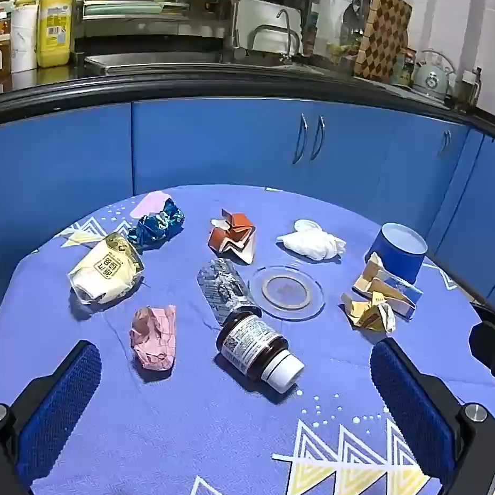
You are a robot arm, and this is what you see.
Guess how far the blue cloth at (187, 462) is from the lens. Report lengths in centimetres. ~19.8 centimetres
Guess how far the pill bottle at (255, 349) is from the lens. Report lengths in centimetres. ~24.2 centimetres
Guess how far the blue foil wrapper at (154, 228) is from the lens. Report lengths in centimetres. ~38.0 centimetres
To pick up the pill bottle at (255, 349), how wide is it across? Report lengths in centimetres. ~4.2 centimetres
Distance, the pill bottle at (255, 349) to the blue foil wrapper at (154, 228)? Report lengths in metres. ~0.204 metres
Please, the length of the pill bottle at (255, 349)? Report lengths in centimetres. ~7.2 centimetres
